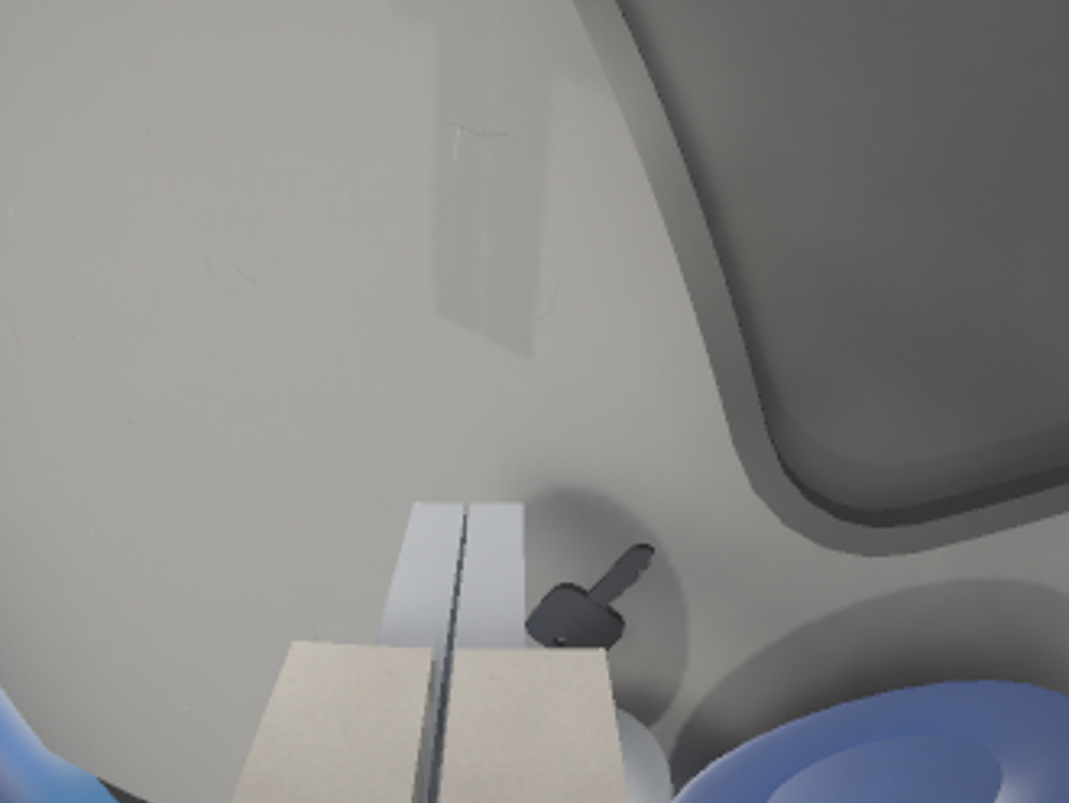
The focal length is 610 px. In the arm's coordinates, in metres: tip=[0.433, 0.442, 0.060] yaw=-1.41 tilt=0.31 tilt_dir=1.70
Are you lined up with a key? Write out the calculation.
Key: pixel (587, 610)
Spot straight below the gripper: (510, 469)
Offset right in the picture ≈ 0.023 m
Offset up in the picture ≈ -0.038 m
Picture right, in the arm's axes = (cos(yaw), sin(yaw)) = (cos(-1.41), sin(-1.41)) = (0.160, -0.987)
Picture up, in the arm's axes = (-sin(yaw), cos(yaw)) = (0.987, 0.160)
Move = offset right · picture right + offset up · picture up = 0.023 · (0.160, -0.987) + (-0.038) · (0.987, 0.160) = (-0.034, -0.029) m
Goal = tip + move = (0.433, 0.442) + (-0.034, -0.029) = (0.399, 0.413) m
Distance to move = √((-0.034)² + (-0.029)²) = 0.045 m
Lined up (within 0.02 m)? 0.045 ≥ 0.02, so no
